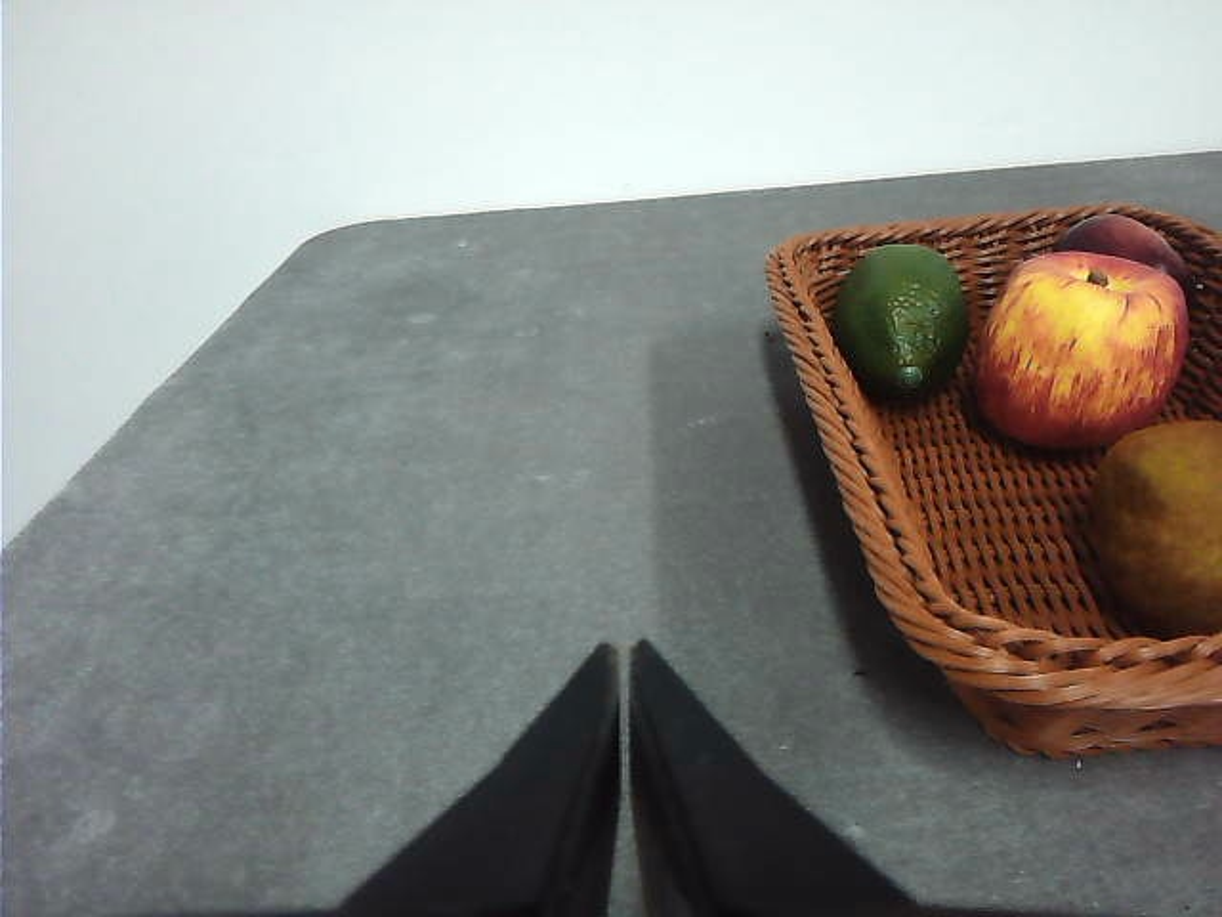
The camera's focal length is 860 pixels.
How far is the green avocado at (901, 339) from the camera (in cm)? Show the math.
Real size ≈ 7.0 cm
Endpoints: (901, 245), (901, 402)
Apparent size = 402 − 245 = 157 px
Distance from the camera = focal length × real size ÷ apparent size = 860 × 7.0 ÷ 157 = 38.3 cm
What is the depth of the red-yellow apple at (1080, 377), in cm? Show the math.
Real size ≈ 7.5 cm
Endpoints: (1080, 251), (1080, 447)
Apparent size = 447 − 251 = 196 px
Distance from the camera = focal length × real size ÷ apparent size = 860 × 7.5 ÷ 196 = 32.9 cm
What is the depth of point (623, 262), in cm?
59.2
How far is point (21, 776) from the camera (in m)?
0.263
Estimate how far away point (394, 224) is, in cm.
71.6
